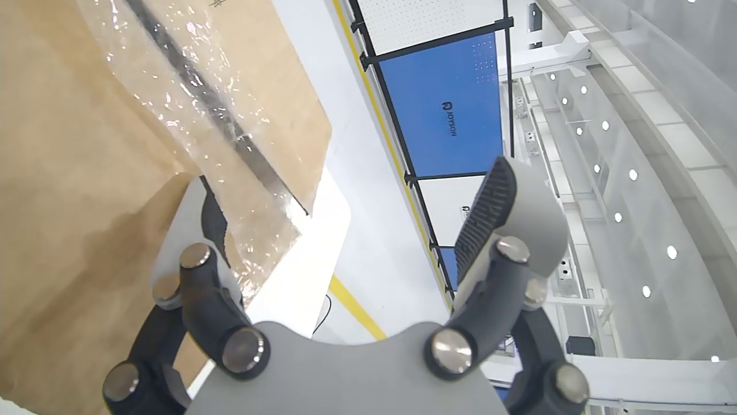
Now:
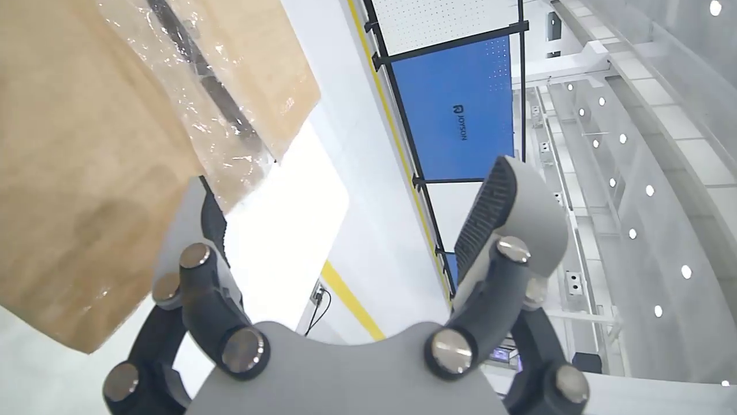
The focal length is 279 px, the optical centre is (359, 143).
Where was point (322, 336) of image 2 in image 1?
[323, 338]
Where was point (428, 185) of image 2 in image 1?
[420, 181]
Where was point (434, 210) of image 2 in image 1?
[426, 205]
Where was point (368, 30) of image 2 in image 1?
[355, 30]
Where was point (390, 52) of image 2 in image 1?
[378, 51]
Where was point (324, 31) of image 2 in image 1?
[311, 34]
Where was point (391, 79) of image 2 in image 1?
[380, 78]
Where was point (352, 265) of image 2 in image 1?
[350, 267]
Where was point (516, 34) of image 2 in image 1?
[501, 31]
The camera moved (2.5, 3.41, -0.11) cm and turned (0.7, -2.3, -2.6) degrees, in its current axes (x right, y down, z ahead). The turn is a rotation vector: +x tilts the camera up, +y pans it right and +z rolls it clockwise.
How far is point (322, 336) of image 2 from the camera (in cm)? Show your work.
Match in image 1: (323, 338)
Lens distortion: small
Without the rotation = (323, 338) rotated by (-0.7, 2.3, 2.6) degrees = (325, 341)
Disparity in y = 341 − 336 = 5 px, too small to triangulate
Depth by eye ≈ 150.7 cm
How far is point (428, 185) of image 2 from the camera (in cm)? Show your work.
Match in image 1: (420, 181)
Lens distortion: small
Without the rotation = (420, 181) rotated by (-0.7, 2.3, 2.6) degrees = (430, 188)
Disparity in y = 188 − 185 = 3 px, too small to triangulate
Depth by eye ≈ 324.3 cm
